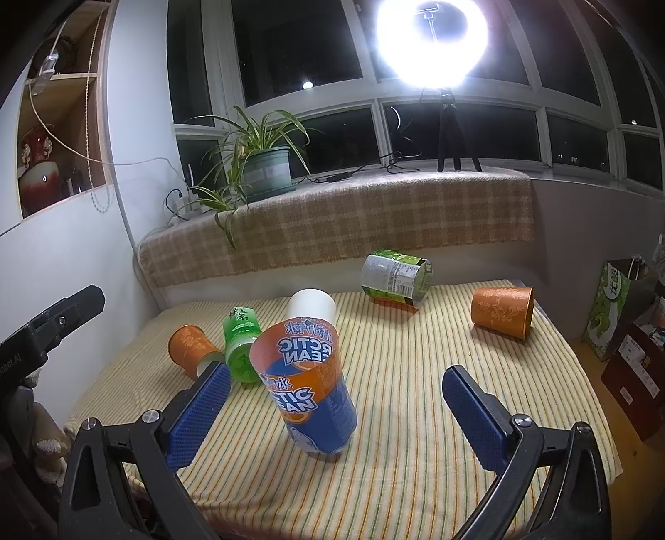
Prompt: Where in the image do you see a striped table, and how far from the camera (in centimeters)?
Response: (x=416, y=416), 23.1 centimetres

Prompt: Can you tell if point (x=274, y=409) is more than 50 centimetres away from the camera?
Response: no

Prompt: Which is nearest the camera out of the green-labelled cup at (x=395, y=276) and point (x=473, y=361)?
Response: point (x=473, y=361)

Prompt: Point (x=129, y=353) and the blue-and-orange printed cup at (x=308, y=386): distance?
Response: roughly 51.8 centimetres

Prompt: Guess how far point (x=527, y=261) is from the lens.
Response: roughly 42.5 centimetres

